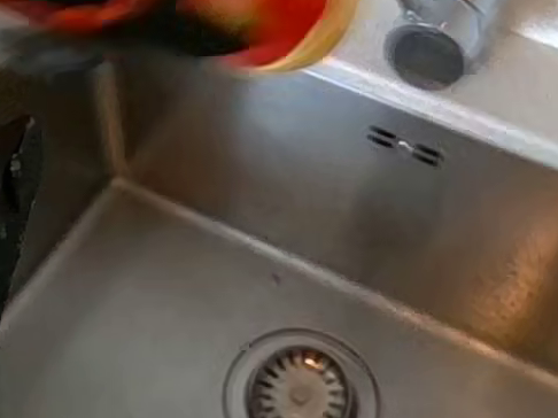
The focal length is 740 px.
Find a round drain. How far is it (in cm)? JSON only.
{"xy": [297, 386], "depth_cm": 57.7}
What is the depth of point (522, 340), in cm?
57.3
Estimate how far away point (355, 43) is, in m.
0.494
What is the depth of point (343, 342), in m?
0.601
